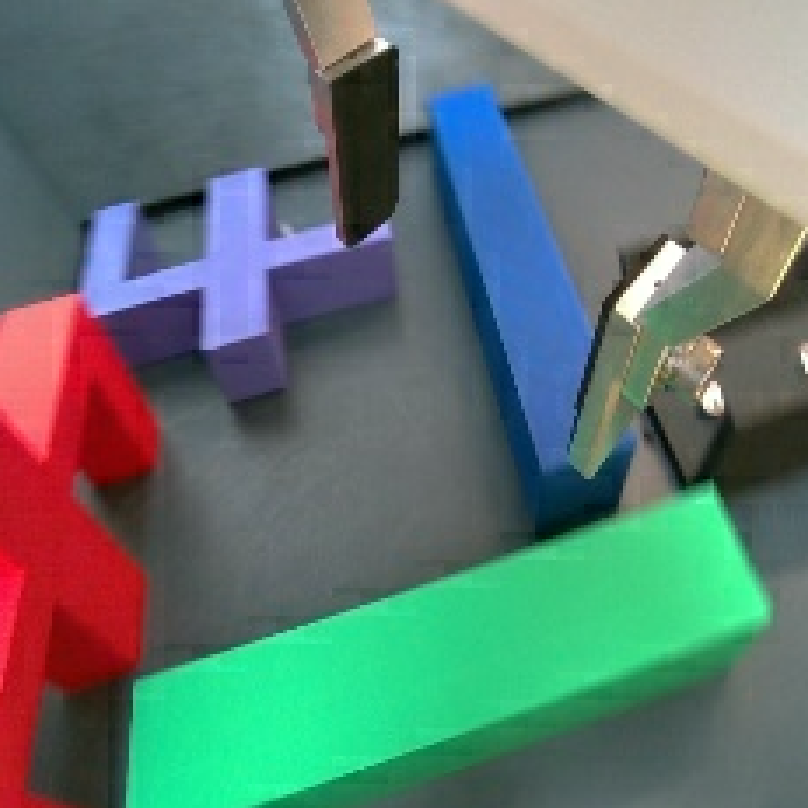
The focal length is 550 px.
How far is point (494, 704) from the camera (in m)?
0.163
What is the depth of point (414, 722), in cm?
16.2
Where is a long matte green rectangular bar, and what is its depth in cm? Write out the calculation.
Position in the image: (257, 743)
Edge pixels: (131, 783), (749, 570)
Apparent span = √((749 - 131)² + (783 - 570)²) = 654 px
Real span ≈ 19.7 cm
Depth = focal length × real span / apparent span = 550 × 19.7 / 654 = 16.6 cm
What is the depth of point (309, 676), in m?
0.170
